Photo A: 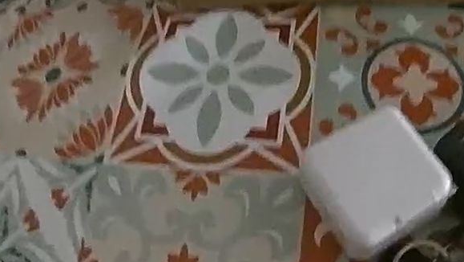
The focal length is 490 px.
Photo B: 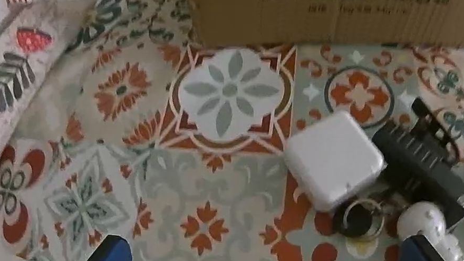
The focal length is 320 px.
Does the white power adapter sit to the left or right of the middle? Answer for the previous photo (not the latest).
Right.
